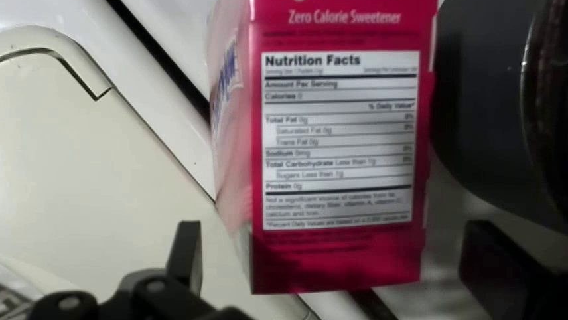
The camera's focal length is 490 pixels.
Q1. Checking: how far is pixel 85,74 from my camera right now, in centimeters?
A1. 28.5

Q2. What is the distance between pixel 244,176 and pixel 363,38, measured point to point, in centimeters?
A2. 6.5

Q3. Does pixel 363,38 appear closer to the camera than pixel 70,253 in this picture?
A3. Yes.

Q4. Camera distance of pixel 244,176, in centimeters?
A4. 18.3

